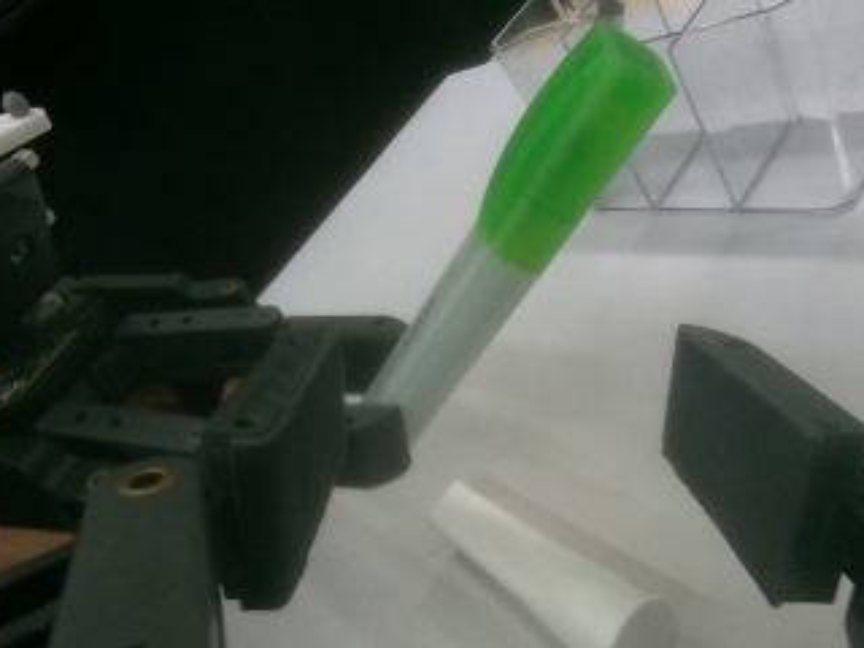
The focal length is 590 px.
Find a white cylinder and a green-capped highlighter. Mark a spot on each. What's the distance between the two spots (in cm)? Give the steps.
White cylinder: pixel (589, 606), depth ≈ 15.7 cm
Green-capped highlighter: pixel (606, 93), depth ≈ 9.1 cm
Gap in the image plane ≈ 11.3 cm
Depth gap = 15.7 - 9.1 = 6.6 cm
Distance = sqrt(gap in the image plane^2 + depth gap^2) = sqrt(11.3^2 + 6.6^2) = 13.1 cm
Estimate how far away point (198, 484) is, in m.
0.065
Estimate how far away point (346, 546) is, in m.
0.263
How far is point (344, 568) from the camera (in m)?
0.255
